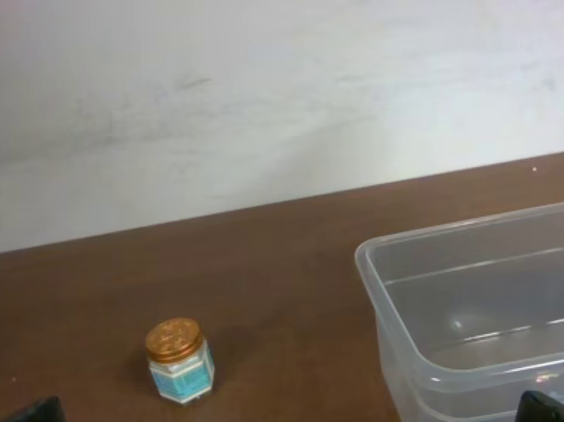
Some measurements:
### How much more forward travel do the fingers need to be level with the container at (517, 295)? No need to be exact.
Around 0.22 metres.

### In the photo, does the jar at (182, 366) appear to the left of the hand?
Yep.

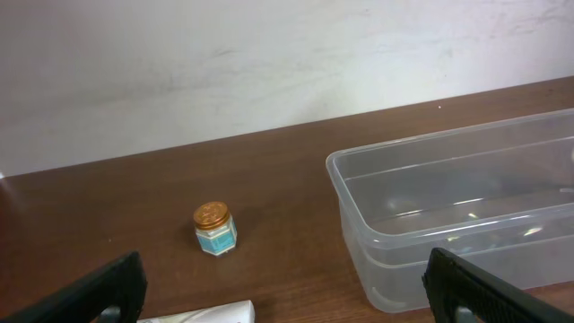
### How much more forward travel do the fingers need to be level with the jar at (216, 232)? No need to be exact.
Around 0.18 metres.

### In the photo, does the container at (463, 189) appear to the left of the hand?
Nope.

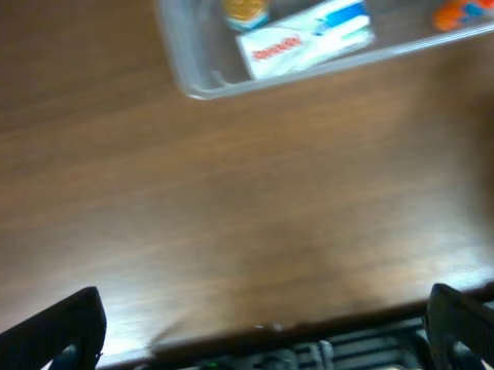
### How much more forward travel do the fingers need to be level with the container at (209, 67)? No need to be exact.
Around 0.32 metres.

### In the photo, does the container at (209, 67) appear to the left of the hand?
Yep.

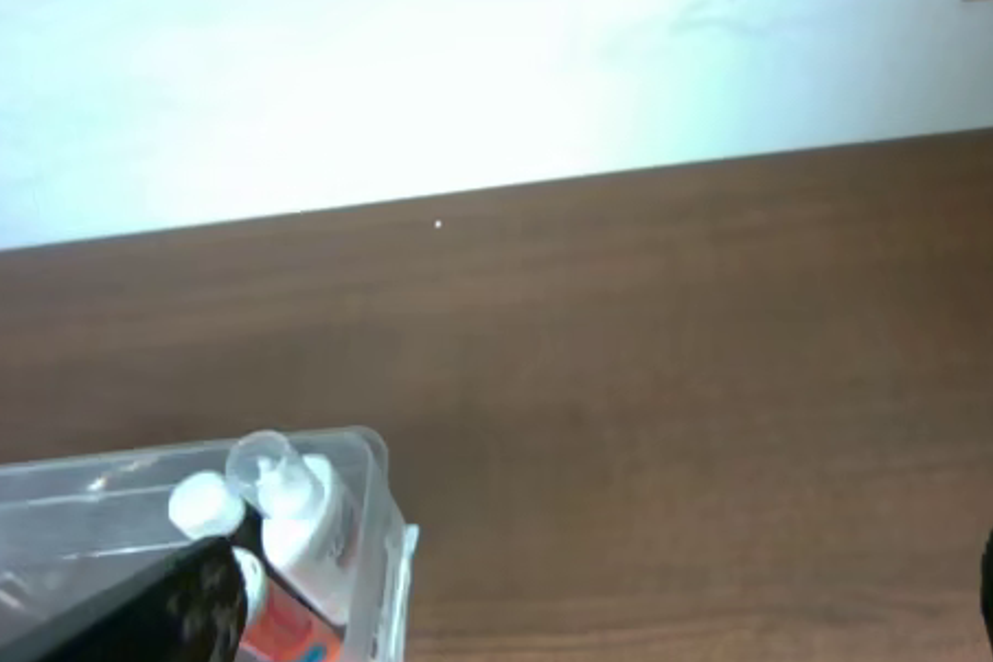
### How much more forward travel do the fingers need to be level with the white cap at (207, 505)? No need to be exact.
Around 0.20 metres.

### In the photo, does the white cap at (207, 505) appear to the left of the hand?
Yep.

